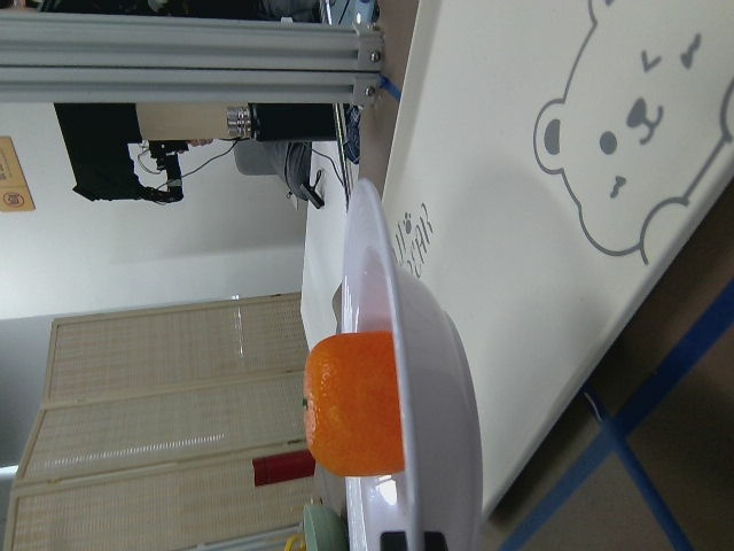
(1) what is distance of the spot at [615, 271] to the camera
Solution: 9.0 in.
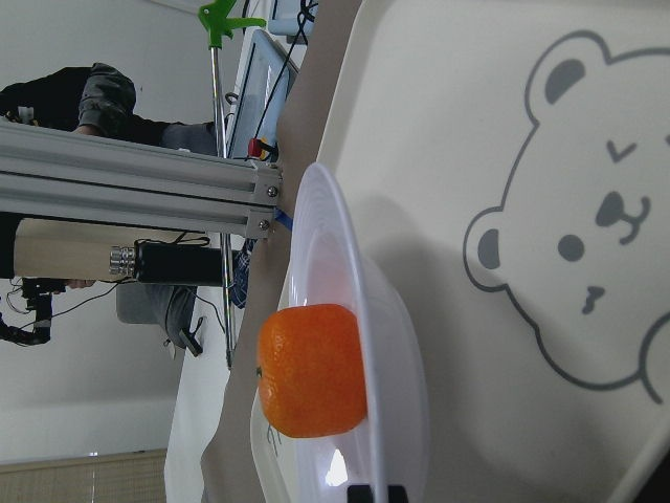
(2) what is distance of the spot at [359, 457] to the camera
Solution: 8.8 in.
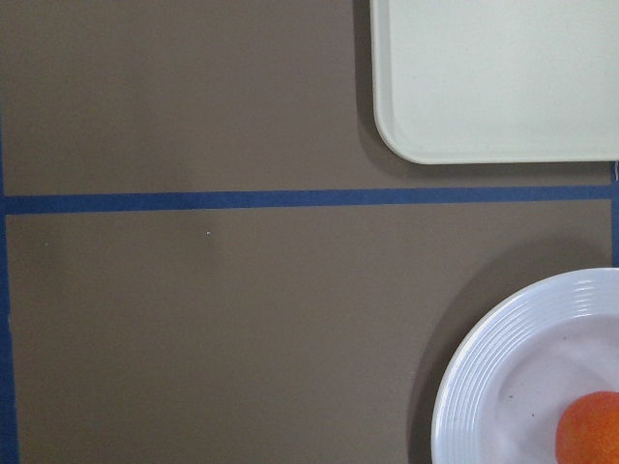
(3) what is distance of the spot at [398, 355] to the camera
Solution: 11.4 in.
